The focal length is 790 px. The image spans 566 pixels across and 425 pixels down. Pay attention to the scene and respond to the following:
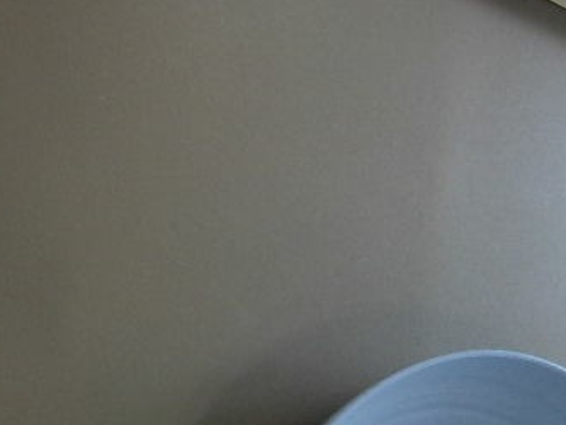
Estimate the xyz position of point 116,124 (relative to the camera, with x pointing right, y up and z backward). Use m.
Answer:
(-0.057, 0.030, -0.265)

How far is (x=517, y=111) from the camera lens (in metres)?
0.364

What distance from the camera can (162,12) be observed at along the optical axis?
0.280 metres

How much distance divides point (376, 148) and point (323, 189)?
3.2 cm

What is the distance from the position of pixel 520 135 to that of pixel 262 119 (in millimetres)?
132

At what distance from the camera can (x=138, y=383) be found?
0.834 feet

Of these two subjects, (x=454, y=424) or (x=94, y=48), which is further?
(x=454, y=424)

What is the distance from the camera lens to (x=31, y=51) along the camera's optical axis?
25.3 cm

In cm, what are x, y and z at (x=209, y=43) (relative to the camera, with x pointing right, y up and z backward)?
(-2.7, 6.2, -28.8)

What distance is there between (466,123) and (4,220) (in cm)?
20.1

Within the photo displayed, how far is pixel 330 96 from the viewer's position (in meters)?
0.312

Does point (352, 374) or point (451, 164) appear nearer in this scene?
point (352, 374)

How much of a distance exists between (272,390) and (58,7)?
151 mm

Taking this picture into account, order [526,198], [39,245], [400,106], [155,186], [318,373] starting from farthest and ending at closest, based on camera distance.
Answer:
[526,198] > [400,106] > [318,373] > [155,186] > [39,245]

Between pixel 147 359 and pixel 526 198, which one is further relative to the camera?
pixel 526 198

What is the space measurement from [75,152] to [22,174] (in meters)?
0.019

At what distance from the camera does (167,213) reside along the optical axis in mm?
269

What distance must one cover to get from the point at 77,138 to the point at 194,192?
1.77 inches

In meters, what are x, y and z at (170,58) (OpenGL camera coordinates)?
(-0.040, 0.055, -0.279)

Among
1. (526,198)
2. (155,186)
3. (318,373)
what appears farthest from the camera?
(526,198)

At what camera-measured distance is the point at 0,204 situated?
24.1 centimetres

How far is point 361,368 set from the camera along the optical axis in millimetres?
299

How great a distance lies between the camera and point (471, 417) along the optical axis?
30.3cm
